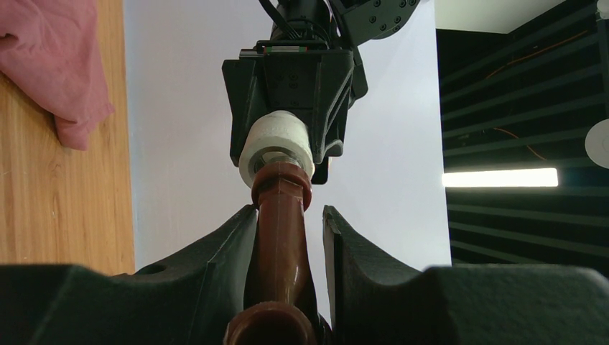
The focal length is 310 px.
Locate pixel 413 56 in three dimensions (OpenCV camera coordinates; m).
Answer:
(0.351, -0.359, 0.965)

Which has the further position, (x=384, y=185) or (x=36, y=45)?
(x=384, y=185)

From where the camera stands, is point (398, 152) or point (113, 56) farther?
point (398, 152)

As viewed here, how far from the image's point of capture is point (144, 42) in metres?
0.80

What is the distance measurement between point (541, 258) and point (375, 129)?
6.143ft

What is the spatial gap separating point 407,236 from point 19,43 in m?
0.94

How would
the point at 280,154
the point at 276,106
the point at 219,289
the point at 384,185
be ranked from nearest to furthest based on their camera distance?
the point at 219,289 < the point at 280,154 < the point at 276,106 < the point at 384,185

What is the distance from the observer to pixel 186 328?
63mm

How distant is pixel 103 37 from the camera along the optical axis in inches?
24.74

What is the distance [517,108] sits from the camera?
216.1 centimetres

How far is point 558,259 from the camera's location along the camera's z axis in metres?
1.91

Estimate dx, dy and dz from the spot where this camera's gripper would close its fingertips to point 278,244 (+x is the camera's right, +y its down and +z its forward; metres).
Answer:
(-0.002, 0.005, -0.046)

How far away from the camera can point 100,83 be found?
59.6 centimetres

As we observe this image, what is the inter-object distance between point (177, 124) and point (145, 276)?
0.82 m

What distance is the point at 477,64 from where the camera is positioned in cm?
239.0

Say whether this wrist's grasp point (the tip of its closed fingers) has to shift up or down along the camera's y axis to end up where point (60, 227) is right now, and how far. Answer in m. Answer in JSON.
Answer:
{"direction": "down", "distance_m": 0.062}

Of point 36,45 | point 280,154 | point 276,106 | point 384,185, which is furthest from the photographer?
point 384,185

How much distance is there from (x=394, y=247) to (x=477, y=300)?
972 millimetres

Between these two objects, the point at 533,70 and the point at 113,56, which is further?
the point at 533,70

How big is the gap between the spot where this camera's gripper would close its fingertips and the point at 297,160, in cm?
2.5

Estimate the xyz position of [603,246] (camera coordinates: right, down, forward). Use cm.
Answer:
(167.1, 41.7, 169.3)

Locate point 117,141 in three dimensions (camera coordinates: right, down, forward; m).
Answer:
(-0.413, -0.065, 0.688)

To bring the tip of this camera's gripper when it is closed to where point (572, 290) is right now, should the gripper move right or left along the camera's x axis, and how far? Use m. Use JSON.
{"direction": "right", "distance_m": 0.034}

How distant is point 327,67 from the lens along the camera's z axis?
0.19m

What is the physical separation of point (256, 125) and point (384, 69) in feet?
2.88

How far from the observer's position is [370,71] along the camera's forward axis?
934 millimetres

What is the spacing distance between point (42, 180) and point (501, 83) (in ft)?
8.58
